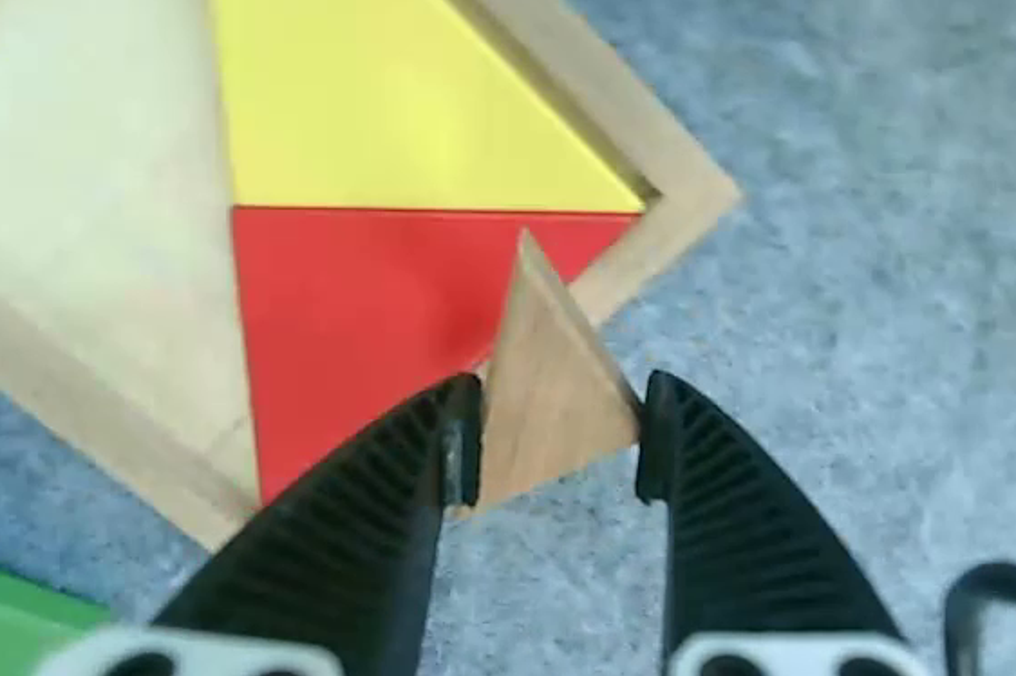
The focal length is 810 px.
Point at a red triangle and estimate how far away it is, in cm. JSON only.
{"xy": [369, 337], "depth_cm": 14.3}
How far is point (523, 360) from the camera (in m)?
0.115
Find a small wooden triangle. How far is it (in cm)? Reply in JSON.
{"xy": [539, 382], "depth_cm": 11.5}
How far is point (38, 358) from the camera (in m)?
0.147
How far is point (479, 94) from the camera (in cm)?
13.0
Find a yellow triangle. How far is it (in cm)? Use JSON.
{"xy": [369, 84], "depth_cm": 12.9}
